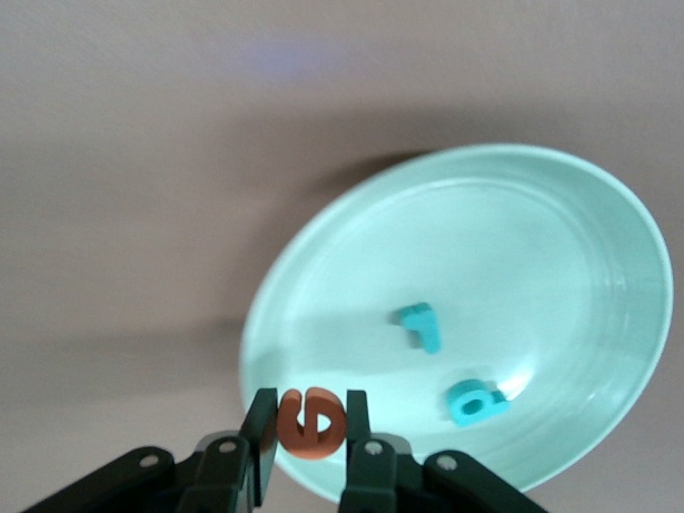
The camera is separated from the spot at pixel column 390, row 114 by 174 mm.
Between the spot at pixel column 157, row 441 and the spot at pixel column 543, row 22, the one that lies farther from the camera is the spot at pixel column 157, row 441.
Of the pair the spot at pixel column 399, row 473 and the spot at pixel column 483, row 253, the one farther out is the spot at pixel column 483, row 253.
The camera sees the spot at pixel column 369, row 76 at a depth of 168 mm.
